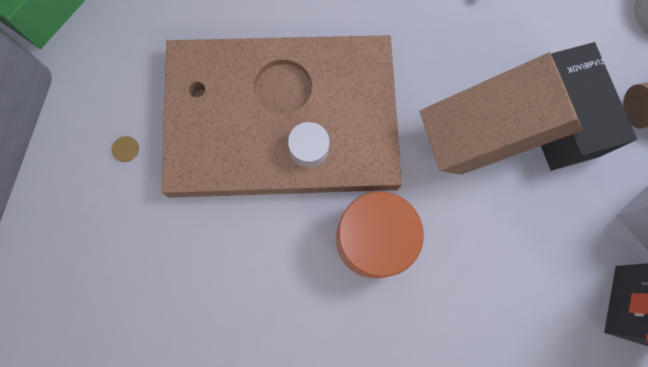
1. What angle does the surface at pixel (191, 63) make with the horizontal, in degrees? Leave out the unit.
0
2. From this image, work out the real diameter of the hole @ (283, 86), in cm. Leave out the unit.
4.0
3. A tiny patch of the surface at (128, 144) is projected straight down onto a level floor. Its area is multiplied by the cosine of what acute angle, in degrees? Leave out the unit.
0
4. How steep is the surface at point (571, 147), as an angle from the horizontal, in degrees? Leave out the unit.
90
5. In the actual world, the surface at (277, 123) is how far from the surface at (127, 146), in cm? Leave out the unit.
10.6
